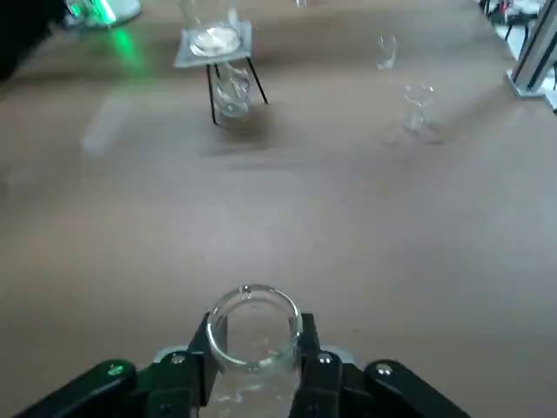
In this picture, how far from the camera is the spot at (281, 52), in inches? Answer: 30.9 in
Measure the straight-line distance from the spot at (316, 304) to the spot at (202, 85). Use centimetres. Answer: 55.2 cm
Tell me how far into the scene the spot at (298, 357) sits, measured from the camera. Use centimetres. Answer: 11.7 cm
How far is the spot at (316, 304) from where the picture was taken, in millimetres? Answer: 411 mm
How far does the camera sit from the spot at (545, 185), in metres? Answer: 0.475 m
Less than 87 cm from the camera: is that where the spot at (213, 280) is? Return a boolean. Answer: True
